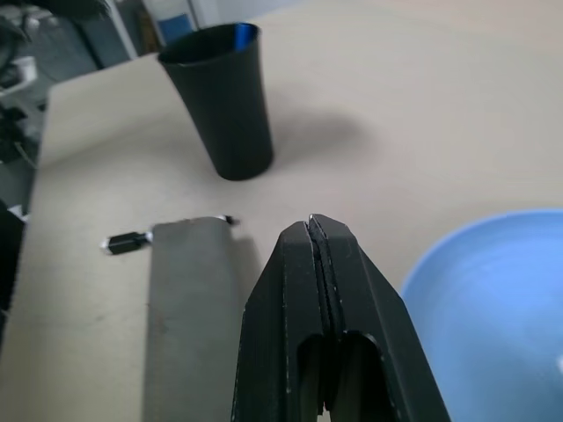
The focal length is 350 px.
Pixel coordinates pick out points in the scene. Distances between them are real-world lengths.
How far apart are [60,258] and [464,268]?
0.306 metres

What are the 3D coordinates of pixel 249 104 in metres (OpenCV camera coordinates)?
(-0.022, -0.085, 0.276)

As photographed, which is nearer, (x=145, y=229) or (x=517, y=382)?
(x=517, y=382)

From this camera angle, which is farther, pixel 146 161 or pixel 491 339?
pixel 146 161

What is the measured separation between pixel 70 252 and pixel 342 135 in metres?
0.269

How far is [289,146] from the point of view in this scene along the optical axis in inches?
13.71

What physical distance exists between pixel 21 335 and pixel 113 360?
0.081 meters

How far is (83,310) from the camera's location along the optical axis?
0.253 m

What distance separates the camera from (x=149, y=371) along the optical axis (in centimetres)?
17.3

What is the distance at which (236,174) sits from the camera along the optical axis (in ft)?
1.037

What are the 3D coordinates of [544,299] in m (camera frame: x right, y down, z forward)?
(0.143, 0.047, 0.185)

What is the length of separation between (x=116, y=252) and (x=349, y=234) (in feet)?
0.831

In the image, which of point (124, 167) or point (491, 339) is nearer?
point (491, 339)

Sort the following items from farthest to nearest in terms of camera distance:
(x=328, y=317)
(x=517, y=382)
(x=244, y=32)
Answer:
(x=244, y=32)
(x=517, y=382)
(x=328, y=317)

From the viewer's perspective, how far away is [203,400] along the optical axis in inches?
6.32

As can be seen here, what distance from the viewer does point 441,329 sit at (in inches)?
7.12

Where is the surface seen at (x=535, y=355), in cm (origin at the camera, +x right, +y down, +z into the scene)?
(12.5, 7.0, 16.7)

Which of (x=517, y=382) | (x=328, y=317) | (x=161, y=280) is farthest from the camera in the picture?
(x=161, y=280)

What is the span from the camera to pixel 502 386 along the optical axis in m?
0.159

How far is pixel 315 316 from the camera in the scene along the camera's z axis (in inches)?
2.39

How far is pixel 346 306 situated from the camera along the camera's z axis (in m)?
0.062

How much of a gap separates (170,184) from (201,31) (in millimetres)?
140

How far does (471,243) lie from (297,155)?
0.599 ft
